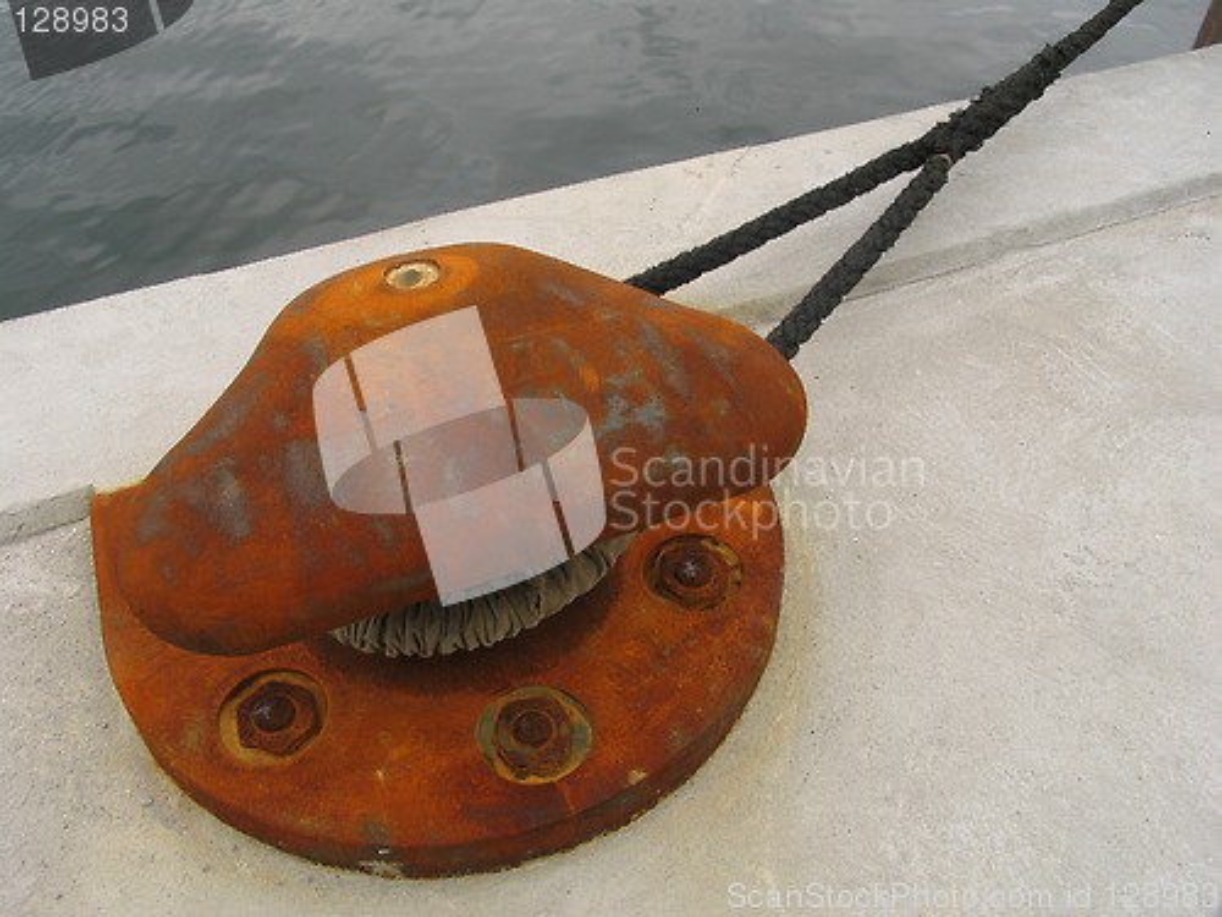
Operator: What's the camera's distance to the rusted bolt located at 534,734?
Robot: 105.4cm.
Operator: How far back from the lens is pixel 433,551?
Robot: 91.2cm.
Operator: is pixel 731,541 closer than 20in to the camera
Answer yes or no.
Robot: No.
